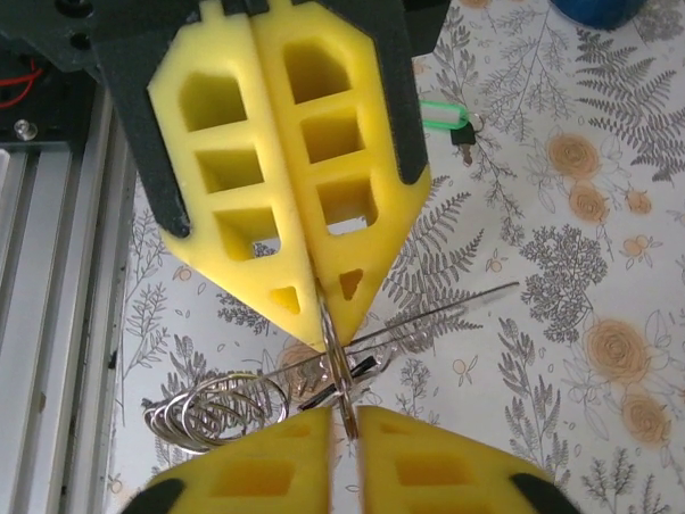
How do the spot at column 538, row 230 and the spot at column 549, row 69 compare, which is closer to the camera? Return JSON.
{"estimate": "spot at column 538, row 230"}
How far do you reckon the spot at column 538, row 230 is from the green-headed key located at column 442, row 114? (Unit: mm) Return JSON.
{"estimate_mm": 112}
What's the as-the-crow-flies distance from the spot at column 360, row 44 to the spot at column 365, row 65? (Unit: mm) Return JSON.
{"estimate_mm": 3}
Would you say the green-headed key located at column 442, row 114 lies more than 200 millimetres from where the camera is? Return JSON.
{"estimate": true}
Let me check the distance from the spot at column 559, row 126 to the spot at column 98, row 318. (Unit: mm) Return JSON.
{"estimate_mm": 357}
